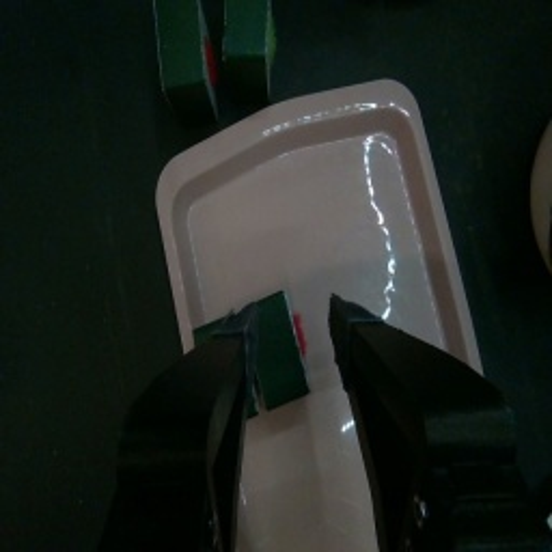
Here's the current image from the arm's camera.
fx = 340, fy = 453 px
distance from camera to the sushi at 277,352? The sushi at 277,352 sits about 15.8 centimeters away.
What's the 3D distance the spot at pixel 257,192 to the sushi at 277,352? Roughly 6.9 centimeters.
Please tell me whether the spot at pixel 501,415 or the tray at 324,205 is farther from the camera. My answer is the tray at 324,205.
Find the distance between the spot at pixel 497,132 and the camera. I'd estimate 19.2 centimeters.
